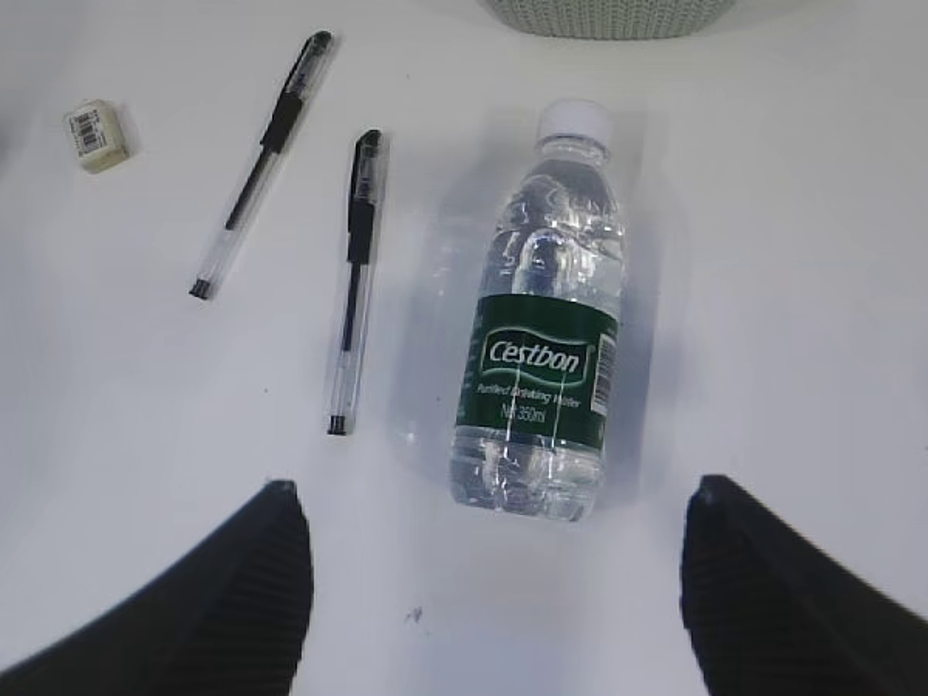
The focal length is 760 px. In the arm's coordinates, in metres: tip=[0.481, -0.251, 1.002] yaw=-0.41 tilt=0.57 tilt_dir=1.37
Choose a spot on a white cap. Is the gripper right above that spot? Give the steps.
White cap: at (568, 116)
Where the gripper would land: (542, 468)
Offset right in the picture ≈ 0.013 m
Offset up in the picture ≈ 0.146 m
Picture right, in the arm's axes = (cos(yaw), sin(yaw)) = (cos(-0.41), sin(-0.41)) = (0.917, -0.399)
Picture up, in the arm's axes = (-sin(yaw), cos(yaw)) = (0.399, 0.917)
Move = offset right · picture right + offset up · picture up = 0.013 · (0.917, -0.399) + 0.146 · (0.399, 0.917) = (0.070, 0.129) m
New position = tip + move = (0.481, -0.251) + (0.070, 0.129) = (0.551, -0.122) m
Distance to move = √(0.070² + 0.129²) = 0.147 m
Lined up (within 0.02 m)? 0.147 ≥ 0.02, so no
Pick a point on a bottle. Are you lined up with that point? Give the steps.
Bottle: at (542, 351)
Where the gripper would land: (542, 468)
Offset right in the picture ≈ 0.001 m
Offset up in the picture ≈ 0.043 m
Picture right, in the arm's axes = (cos(yaw), sin(yaw)) = (cos(-0.41), sin(-0.41)) = (0.917, -0.399)
Picture up, in the arm's axes = (-sin(yaw), cos(yaw)) = (0.399, 0.917)
Move = offset right · picture right + offset up · picture up = 0.001 · (0.917, -0.399) + 0.043 · (0.399, 0.917) = (0.018, 0.039) m
New position = tip + move = (0.481, -0.251) + (0.018, 0.039) = (0.499, -0.212) m
Distance to move = √(0.018² + 0.039²) = 0.043 m
Lined up (within 0.02 m)? 0.043 ≥ 0.02, so no
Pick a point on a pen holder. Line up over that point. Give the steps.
Pen holder: at (624, 27)
Where the gripper would land: (542, 468)
Offset right in the picture ≈ 0.039 m
Offset up in the picture ≈ 0.203 m
Picture right, in the arm's axes = (cos(yaw), sin(yaw)) = (cos(-0.41), sin(-0.41)) = (0.917, -0.399)
Picture up, in the arm's axes = (-sin(yaw), cos(yaw)) = (0.399, 0.917)
Move = offset right · picture right + offset up · picture up = 0.039 · (0.917, -0.399) + 0.203 · (0.399, 0.917) = (0.117, 0.171) m
New position = tip + move = (0.481, -0.251) + (0.117, 0.171) = (0.598, -0.080) m
Distance to move = √(0.117² + 0.171²) = 0.207 m
Lined up before the move (within 0.02 m)? 0.207 ≥ 0.02, so no
